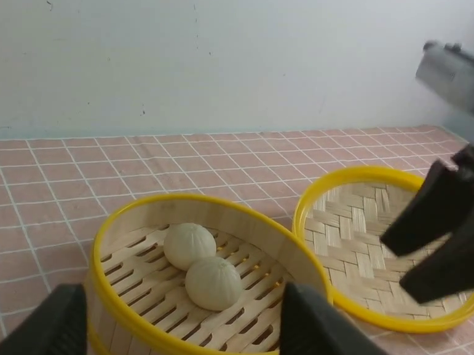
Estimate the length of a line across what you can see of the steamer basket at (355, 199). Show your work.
Real size ~ 20.6 cm
Opposite edges: (335, 171), (434, 331)
Size in the image = sqrt((434 - 335)**2 + (331 - 171)**2) = 188 px
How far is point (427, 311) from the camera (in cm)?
58.2
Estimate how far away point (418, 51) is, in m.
0.974
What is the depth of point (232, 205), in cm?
59.3
